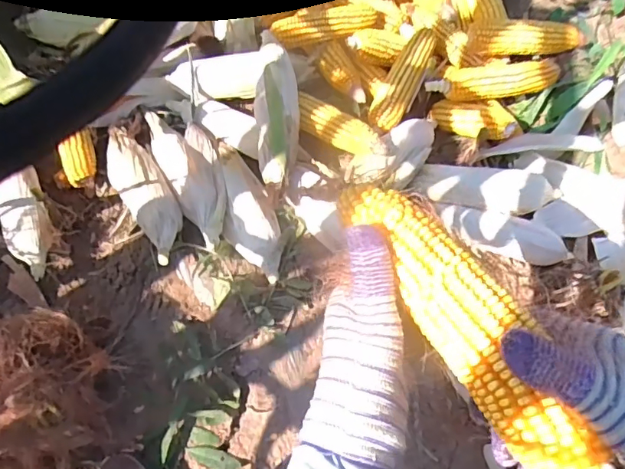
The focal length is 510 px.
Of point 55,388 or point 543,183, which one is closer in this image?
point 55,388

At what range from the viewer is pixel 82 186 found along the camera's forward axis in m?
0.72

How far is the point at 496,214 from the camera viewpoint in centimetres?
70.7

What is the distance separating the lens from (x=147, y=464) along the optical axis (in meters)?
0.59

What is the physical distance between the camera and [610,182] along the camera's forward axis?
68.1 centimetres

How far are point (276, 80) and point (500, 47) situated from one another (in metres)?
0.34

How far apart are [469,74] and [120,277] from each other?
0.58 m

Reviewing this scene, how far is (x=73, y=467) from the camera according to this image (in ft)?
1.87

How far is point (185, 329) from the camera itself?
65.6 centimetres

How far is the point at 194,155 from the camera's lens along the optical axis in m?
0.72

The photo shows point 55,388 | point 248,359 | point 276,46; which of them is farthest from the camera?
point 276,46

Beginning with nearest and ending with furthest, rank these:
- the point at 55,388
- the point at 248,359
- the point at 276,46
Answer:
the point at 55,388 → the point at 248,359 → the point at 276,46

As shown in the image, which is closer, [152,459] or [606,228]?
[152,459]

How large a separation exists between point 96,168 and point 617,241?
0.72 m

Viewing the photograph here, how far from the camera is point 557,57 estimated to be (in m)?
0.80

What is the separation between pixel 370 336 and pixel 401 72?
564 mm

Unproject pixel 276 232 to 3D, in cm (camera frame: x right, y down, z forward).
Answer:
(-5.0, -0.3, 70.6)

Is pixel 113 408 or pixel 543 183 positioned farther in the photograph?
pixel 543 183

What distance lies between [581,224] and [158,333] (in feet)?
1.95

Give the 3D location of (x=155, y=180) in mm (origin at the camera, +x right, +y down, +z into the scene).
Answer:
(-211, -73, 685)

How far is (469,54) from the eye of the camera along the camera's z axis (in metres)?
0.79

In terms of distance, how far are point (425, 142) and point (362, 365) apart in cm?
50.5

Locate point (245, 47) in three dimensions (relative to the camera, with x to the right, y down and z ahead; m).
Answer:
(-0.108, -0.301, 0.816)
